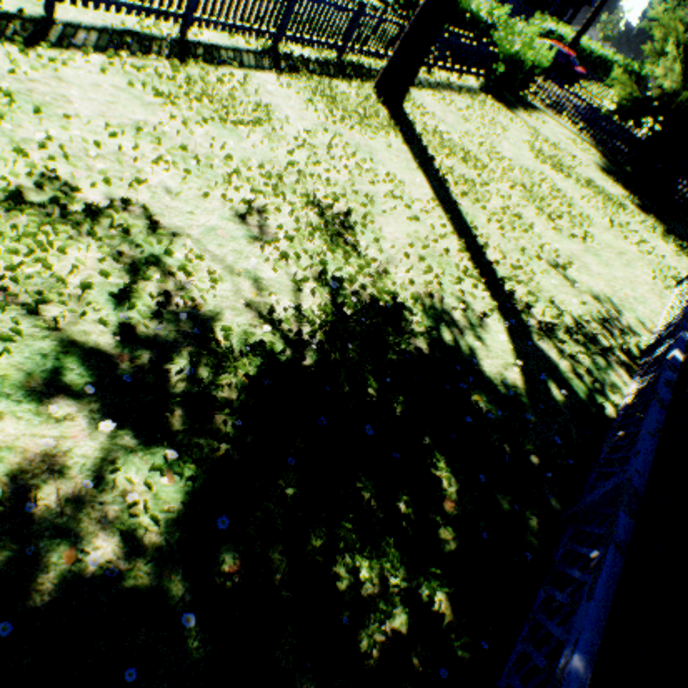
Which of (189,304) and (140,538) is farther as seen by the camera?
(189,304)

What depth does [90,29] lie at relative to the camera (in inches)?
308

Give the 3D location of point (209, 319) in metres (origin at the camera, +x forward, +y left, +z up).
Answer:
(4.78, 1.25, 0.23)

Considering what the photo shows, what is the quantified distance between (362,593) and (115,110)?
20.5 ft

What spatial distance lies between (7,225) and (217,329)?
195 cm

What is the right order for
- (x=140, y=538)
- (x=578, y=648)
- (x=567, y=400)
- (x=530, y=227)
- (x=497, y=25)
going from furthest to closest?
(x=497, y=25), (x=530, y=227), (x=567, y=400), (x=140, y=538), (x=578, y=648)

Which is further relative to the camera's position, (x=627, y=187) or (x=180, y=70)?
(x=627, y=187)

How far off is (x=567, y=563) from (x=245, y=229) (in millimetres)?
4584

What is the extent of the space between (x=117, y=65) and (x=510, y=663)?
844 cm

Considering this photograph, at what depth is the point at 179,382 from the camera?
4128mm

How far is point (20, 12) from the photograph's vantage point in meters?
7.08

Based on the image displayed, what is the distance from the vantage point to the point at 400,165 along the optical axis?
1011cm

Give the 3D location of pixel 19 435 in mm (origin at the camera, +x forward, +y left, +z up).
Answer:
(3222, 2064, -579)

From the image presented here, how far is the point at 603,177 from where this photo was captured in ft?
62.0

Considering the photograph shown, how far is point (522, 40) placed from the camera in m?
19.6

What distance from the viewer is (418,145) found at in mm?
11531

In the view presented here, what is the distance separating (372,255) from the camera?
712 centimetres

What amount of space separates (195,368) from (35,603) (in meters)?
2.01

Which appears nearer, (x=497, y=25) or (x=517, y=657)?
(x=517, y=657)

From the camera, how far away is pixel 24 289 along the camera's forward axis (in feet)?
13.1

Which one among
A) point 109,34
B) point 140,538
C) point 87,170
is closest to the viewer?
point 140,538

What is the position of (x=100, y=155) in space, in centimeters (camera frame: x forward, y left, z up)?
(571, 272, 209)

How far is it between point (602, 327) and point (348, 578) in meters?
7.19
